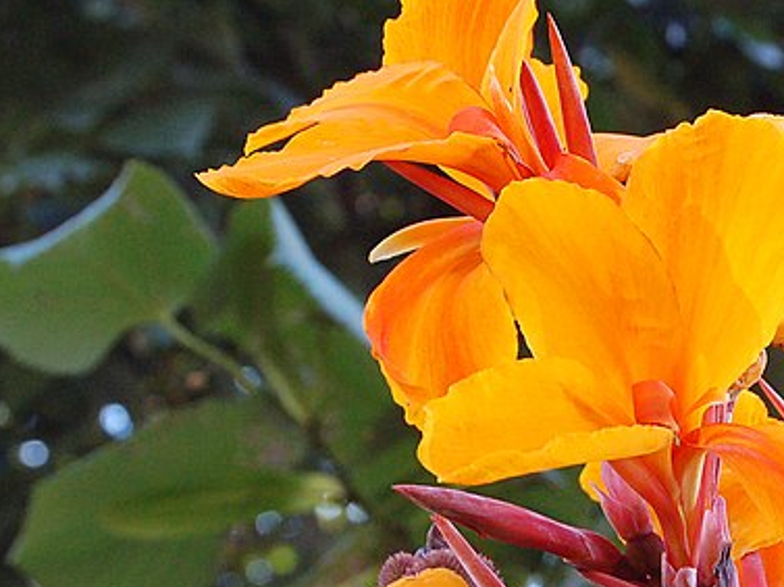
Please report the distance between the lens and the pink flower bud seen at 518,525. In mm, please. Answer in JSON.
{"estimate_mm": 542}
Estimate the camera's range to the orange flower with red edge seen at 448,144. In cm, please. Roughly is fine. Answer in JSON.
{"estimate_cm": 58}
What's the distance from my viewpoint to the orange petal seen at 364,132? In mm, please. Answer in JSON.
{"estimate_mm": 585}
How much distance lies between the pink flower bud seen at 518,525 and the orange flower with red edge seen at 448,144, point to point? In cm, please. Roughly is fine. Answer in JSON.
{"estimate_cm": 9}
